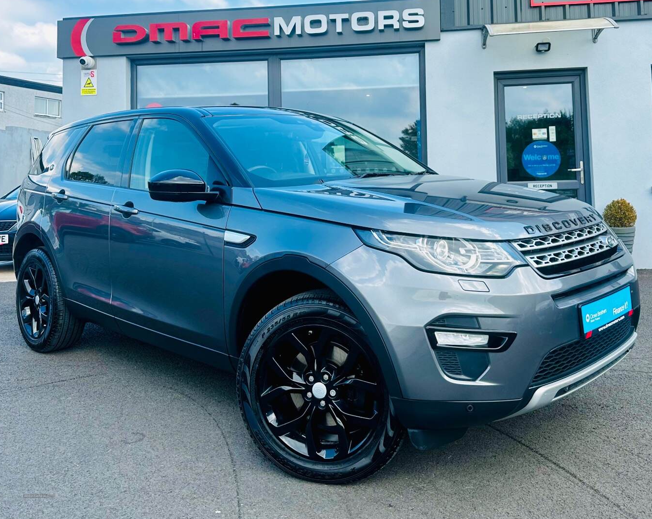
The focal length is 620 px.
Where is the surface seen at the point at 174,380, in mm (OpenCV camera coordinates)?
(-934, 748, 3819)

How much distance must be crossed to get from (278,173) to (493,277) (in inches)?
51.2

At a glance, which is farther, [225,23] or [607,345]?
[225,23]

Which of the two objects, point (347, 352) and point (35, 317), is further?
point (35, 317)

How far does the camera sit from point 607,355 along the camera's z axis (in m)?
2.50

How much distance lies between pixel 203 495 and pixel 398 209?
134 cm

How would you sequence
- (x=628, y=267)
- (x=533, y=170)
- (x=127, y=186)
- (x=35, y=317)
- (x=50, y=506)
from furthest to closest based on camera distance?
1. (x=533, y=170)
2. (x=35, y=317)
3. (x=127, y=186)
4. (x=628, y=267)
5. (x=50, y=506)

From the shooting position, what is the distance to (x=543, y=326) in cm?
218

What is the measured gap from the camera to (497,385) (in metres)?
2.16

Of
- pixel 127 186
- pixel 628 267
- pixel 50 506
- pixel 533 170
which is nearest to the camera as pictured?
pixel 50 506

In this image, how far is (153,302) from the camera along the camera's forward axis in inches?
128

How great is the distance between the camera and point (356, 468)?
2.40m

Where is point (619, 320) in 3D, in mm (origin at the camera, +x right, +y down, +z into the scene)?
(1215, 252, 2562)

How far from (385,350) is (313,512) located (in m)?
0.65

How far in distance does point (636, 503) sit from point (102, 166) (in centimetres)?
338

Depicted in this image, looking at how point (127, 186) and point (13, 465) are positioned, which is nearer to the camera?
point (13, 465)

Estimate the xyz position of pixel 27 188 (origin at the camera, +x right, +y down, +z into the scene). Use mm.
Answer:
(-2251, -535, 4656)

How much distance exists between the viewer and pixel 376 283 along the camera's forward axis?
88.8 inches

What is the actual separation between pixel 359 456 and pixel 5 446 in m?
1.68

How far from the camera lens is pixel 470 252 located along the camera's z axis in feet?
7.27

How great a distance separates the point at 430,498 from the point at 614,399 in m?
1.54

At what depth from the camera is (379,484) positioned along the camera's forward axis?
97.0 inches

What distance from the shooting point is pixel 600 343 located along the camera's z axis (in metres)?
2.47
